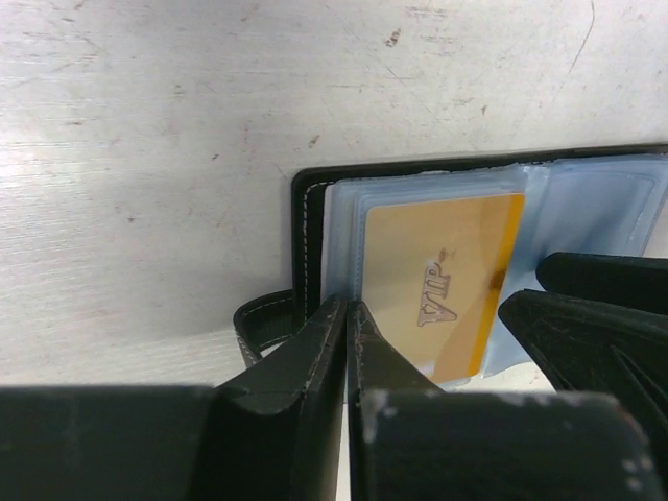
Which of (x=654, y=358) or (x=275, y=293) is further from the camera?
(x=275, y=293)

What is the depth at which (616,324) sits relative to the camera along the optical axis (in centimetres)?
12.5

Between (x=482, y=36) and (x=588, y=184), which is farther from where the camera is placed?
(x=588, y=184)

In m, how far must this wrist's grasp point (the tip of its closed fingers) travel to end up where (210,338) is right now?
0.046

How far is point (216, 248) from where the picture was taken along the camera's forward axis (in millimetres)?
134

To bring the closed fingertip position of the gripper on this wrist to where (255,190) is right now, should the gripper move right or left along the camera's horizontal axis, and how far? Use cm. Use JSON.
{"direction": "left", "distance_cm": 2.6}

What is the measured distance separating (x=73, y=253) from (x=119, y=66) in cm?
5.0

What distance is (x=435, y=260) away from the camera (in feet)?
0.497

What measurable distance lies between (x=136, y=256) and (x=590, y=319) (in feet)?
0.434

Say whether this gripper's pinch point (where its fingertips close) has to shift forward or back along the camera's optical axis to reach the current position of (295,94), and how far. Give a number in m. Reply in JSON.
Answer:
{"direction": "back", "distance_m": 0.032}

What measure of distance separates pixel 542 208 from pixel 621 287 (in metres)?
0.041

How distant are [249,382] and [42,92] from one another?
77mm

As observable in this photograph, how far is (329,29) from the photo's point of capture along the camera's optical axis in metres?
0.111

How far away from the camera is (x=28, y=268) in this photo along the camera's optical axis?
0.120m

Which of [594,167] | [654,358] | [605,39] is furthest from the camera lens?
[594,167]

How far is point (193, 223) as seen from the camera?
12.8cm

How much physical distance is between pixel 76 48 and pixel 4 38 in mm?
12

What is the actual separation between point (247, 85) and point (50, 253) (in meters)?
0.066

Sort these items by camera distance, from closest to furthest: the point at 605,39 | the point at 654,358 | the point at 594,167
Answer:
1. the point at 654,358
2. the point at 605,39
3. the point at 594,167

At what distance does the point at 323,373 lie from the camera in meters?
0.086

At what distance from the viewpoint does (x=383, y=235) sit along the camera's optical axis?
141 mm

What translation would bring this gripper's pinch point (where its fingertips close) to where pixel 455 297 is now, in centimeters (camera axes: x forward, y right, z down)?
(1.3, 4.0, -0.2)

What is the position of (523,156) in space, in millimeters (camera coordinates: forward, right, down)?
(150, 65, -32)

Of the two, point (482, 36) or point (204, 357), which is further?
point (204, 357)

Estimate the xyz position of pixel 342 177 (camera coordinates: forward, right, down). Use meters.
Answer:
(0.131, 0.003, -0.021)

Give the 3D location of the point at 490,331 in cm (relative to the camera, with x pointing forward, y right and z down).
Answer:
(17.7, 6.3, 3.2)

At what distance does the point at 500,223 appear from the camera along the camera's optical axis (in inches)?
5.99
